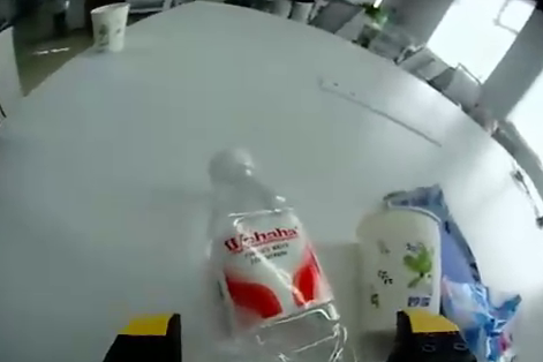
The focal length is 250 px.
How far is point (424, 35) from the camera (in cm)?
279.1
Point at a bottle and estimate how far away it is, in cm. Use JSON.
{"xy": [295, 354], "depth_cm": 13.9}
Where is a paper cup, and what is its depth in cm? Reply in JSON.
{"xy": [400, 239], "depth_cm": 14.6}
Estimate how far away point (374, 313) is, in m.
0.137
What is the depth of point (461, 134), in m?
0.590
